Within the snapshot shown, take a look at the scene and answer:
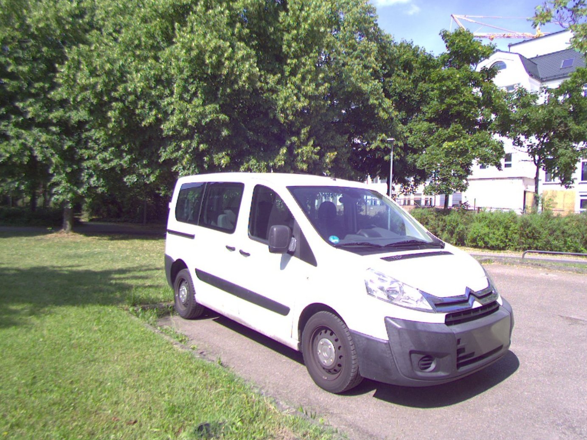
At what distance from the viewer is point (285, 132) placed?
1442 cm

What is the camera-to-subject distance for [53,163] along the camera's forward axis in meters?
16.4

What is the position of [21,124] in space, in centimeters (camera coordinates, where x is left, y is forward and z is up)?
(1021, 1673, 346)

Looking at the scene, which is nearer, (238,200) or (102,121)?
(238,200)

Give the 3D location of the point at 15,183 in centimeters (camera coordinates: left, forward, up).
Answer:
(1071, 1724, 138)

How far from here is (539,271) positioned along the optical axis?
10334 millimetres

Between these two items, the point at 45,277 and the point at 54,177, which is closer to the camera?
the point at 45,277

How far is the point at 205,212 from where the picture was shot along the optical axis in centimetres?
555

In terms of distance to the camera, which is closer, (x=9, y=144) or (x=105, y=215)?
(x=9, y=144)

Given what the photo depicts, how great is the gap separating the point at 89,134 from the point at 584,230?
1821 cm

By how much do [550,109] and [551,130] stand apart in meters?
1.28

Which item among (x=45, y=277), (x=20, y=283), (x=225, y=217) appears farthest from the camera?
(x=45, y=277)

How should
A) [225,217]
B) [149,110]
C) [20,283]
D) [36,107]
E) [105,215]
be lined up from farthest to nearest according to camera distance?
1. [105,215]
2. [36,107]
3. [149,110]
4. [20,283]
5. [225,217]

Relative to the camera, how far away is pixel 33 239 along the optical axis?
16.5 m

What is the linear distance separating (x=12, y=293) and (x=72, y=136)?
11801 millimetres

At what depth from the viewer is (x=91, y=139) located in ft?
51.7

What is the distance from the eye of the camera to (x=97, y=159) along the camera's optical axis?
1584 centimetres

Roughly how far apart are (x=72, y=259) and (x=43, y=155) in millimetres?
6503

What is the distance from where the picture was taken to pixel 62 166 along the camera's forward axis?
15676 millimetres

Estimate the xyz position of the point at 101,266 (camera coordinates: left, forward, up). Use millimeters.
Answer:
(4087, 9404, -956)

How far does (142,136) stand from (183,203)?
8328 millimetres

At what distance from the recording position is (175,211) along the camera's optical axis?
631 centimetres

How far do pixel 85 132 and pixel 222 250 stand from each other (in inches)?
489
